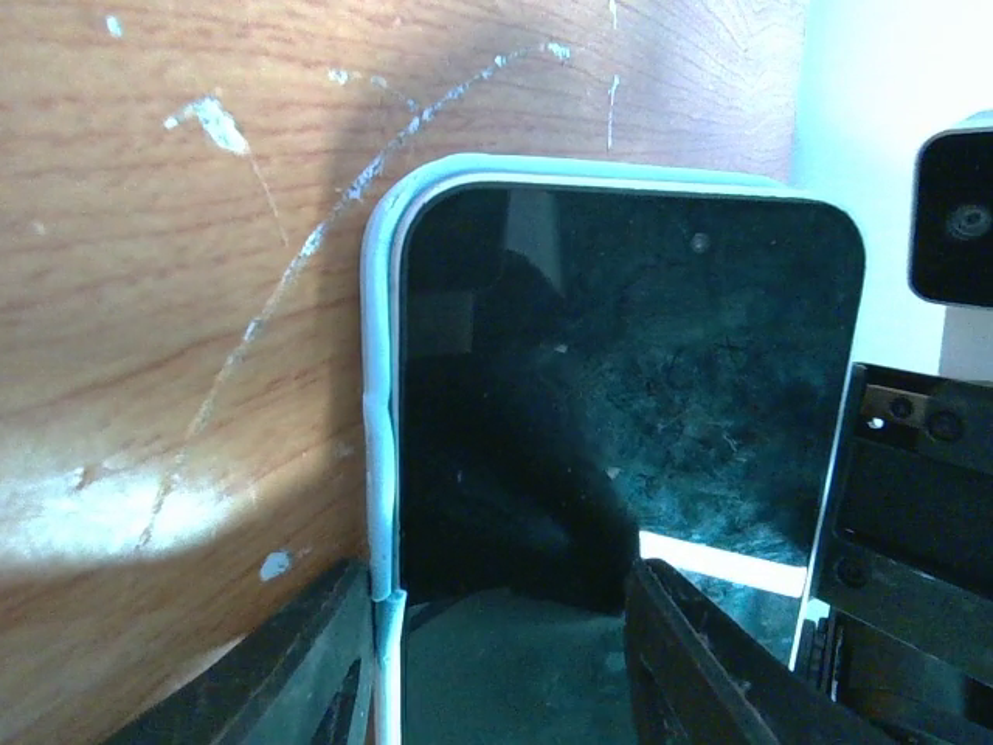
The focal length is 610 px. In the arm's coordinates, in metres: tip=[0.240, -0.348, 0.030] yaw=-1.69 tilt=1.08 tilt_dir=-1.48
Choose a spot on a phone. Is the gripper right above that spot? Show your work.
Phone: at (608, 345)
Where the gripper would land: (449, 580)
Error right in the picture ≈ 0.024 m
Error up in the picture ≈ 0.036 m
Picture right, in the arm's axes = (cos(yaw), sin(yaw)) = (cos(-1.69), sin(-1.69)) = (-0.119, -0.993)
Picture up, in the arm's axes = (-sin(yaw), cos(yaw)) = (0.993, -0.119)
Move = error right * picture right + error up * picture up = 0.024 * (-0.119, -0.993) + 0.036 * (0.993, -0.119) = (0.033, -0.028) m
Target = tip + move = (0.240, -0.348) + (0.033, -0.028) = (0.273, -0.376) m
Distance to move = sqrt(0.033^2 + (-0.028)^2) = 0.043 m
Lined up (within 0.02 m)? 0.043 >= 0.02, so no
